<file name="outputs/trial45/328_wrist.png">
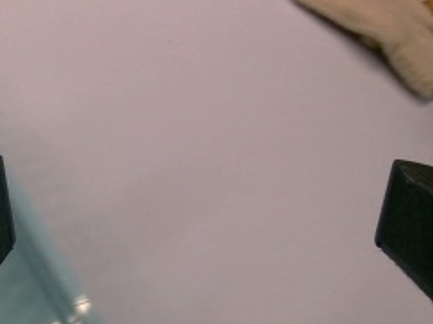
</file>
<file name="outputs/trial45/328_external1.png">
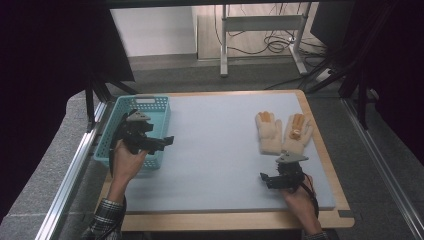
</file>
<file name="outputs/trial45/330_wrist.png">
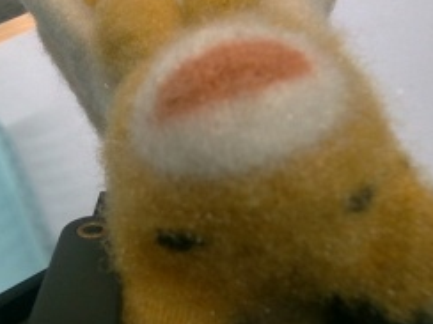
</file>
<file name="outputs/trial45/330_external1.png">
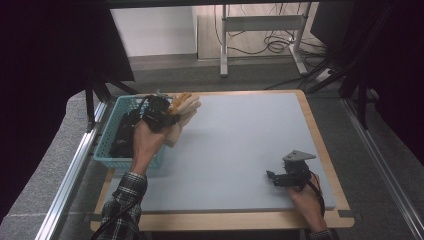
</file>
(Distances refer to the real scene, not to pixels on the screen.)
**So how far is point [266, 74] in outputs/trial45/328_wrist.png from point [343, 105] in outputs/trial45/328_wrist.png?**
Roughly 7.2 centimeters

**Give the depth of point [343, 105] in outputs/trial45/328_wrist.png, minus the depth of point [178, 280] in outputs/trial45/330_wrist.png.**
29.6 centimeters

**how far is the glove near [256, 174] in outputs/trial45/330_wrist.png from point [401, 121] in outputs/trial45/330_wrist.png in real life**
Roughly 29.3 centimeters

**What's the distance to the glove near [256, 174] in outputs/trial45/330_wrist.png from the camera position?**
Roughly 5.2 centimeters

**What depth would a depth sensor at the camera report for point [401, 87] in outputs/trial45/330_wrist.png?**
Roughly 32.6 centimeters

